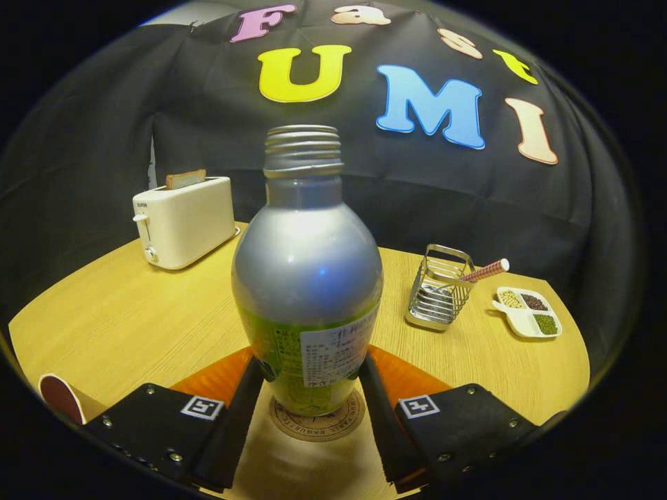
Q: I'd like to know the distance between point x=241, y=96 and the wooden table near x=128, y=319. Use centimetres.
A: 85.0 centimetres
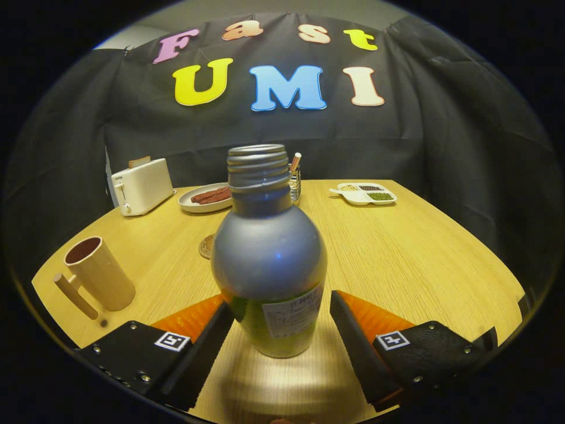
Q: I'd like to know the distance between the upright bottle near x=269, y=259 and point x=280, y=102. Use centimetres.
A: 89.7 centimetres
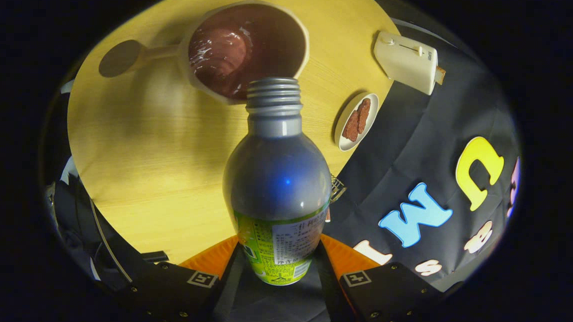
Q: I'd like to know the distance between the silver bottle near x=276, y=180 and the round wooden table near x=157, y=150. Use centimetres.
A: 21.2 centimetres
